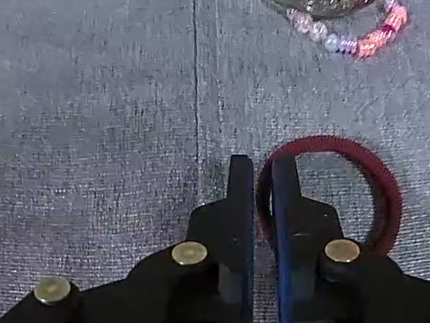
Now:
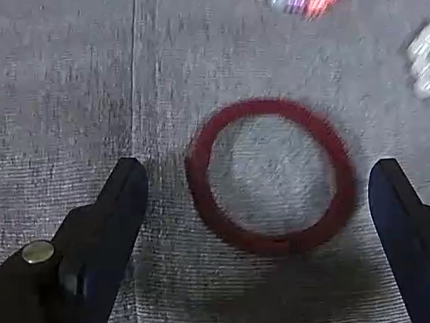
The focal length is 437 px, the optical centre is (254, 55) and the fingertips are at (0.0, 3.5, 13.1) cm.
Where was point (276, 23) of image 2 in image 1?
[329, 65]
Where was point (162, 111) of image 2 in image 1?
[226, 146]
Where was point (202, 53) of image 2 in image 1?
[263, 92]
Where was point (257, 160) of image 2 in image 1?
[314, 193]
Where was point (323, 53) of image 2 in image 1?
[373, 93]
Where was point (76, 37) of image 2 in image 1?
[139, 72]
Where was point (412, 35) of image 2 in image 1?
out of view
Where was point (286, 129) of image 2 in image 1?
[341, 164]
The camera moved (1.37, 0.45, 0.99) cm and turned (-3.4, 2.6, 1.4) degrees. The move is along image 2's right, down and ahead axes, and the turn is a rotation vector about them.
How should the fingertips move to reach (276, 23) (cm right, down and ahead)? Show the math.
Match in image 1: (329, 65)
Lens distortion: small
Without the rotation = (329, 65) rotated by (3.4, -2.6, -1.4) degrees = (309, 37)
Disparity in x = 309 − 276 = 33 px
Pixels from centre = 309 − 254 = 55 px
Depth = (focal length × move right − pixels from centre × move ahead) / disparity = (437 × 1.37 − 55 × 0.99) / 33 = (598.69 − 54.45) / 33 = 544.24 / 33 = 16.5 cm
Right of the camera = (x − centre x) × depth / focal length = (276 − 254) × 16.5 / 437 = 0.8 cm
Down from the camera = (y − centre y) × depth / focal length = (23 − 55) × 16.5 / 437 = -1.2 cm
Offset = (right, down, depth) − fingertips = (0.8, -1.2, 16.5) − (0.0, 3.5, 13.1) = (0.8, -4.7, 3.4) cm
If I closed now, would that point be between the fingertips? no
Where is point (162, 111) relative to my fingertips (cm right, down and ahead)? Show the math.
Match in image 1: (226, 146)
Lens distortion: small
Without the rotation = (226, 146) rotated by (3.4, -2.6, -1.4) degrees = (208, 120)
Disparity in x = 208 − 162 = 46 px
Pixels from centre = 208 − 254 = -46 px
Depth = (focal length × move right − pixels from centre × move ahead) / disparity = (437 × 1.37 − (-46) × 0.99) / 46 = (598.69 − (-45.54)) / 46 = 644.23 / 46 = 14.0 cm
Right of the camera = (x − centre x) × depth / focal length = (162 − 254) × 14.0 / 437 = -2.9 cm
Down from the camera = (y − centre y) × depth / focal length = (111 − 55) × 14.0 / 437 = 1.8 cm
Offset = (right, down, depth) − fingertips = (-2.9, 1.8, 14.0) − (0.0, 3.5, 13.1) = (-2.9, -1.7, 0.9) cm
If I closed now, would that point be between the fingertips? maybe
